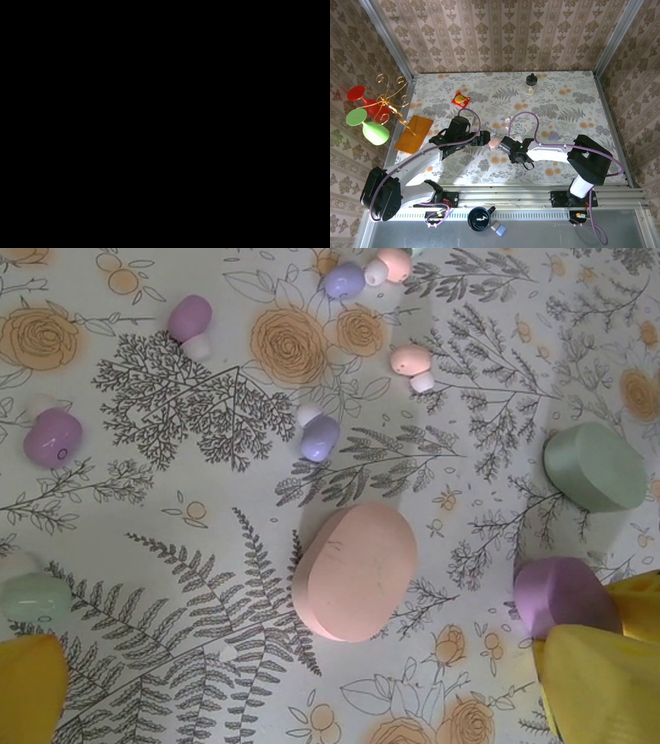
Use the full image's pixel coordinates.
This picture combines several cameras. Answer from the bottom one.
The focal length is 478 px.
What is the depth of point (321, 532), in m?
0.20
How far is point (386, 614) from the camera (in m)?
0.19
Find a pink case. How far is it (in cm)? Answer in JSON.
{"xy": [357, 571], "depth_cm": 18.7}
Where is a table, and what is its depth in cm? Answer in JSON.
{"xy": [145, 530], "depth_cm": 18.5}
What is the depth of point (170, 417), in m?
0.20
